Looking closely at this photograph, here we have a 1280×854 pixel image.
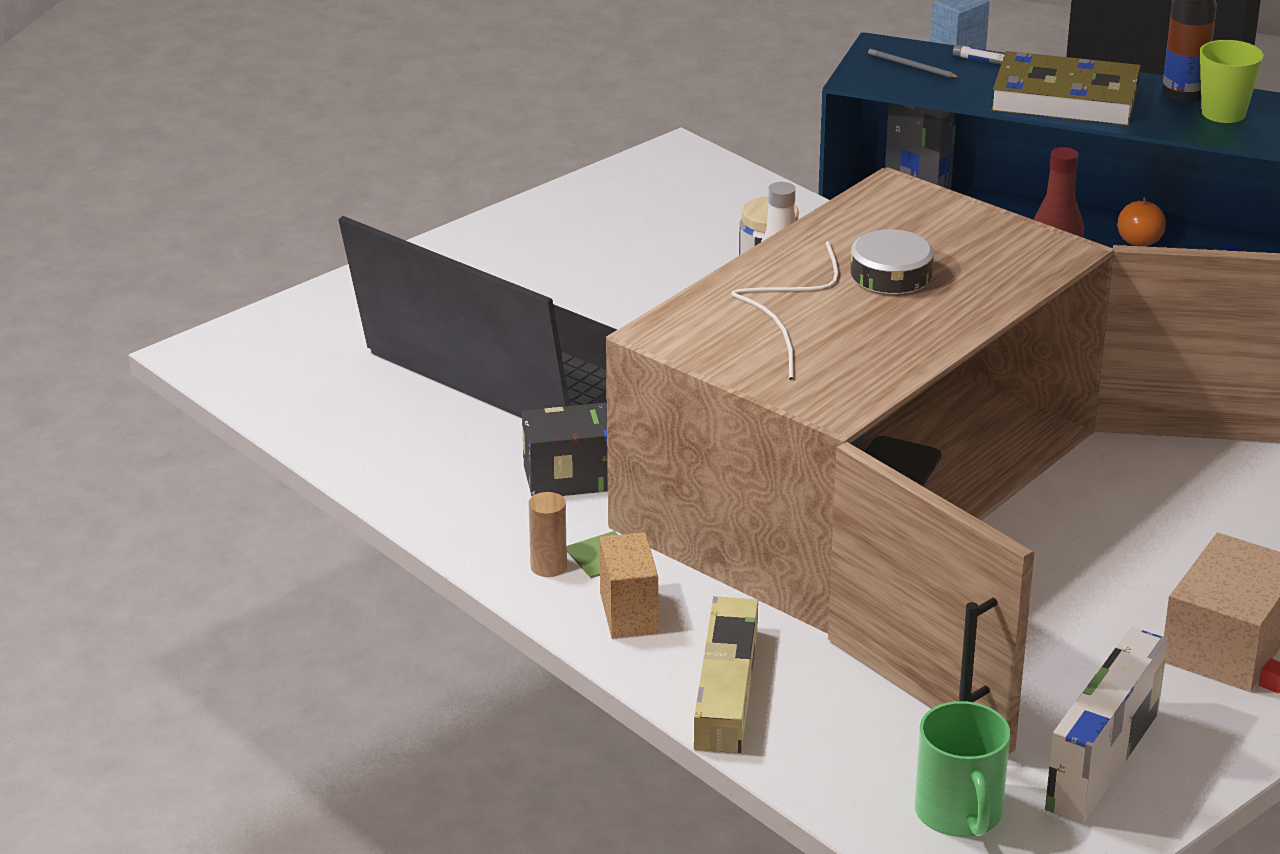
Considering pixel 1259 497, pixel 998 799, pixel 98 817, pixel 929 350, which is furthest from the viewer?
pixel 98 817

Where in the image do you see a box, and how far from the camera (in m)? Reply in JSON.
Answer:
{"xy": [726, 675], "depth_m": 2.525}

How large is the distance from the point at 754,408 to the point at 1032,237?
17.77 inches

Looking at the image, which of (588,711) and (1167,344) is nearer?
(1167,344)

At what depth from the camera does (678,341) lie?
267.1 centimetres

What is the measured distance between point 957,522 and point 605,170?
3.915ft

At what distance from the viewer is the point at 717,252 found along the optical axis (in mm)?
3295

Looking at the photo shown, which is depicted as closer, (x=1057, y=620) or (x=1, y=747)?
(x=1057, y=620)

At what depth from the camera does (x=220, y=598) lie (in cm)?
415.8

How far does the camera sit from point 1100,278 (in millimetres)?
2846

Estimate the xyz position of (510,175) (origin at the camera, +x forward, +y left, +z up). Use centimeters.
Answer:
(534.7, 25.9, 50.3)

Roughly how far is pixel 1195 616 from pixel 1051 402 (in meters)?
0.46

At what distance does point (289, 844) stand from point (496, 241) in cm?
93.4

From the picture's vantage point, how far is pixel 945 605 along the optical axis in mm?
2470

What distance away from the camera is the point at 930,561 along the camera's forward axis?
2.46 meters

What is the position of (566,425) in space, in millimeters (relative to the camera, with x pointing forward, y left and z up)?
(2833, 78, 2)

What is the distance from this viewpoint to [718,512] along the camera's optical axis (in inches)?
105.31

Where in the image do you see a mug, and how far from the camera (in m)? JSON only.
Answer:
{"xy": [961, 768], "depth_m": 2.351}

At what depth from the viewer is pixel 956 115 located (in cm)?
385.2
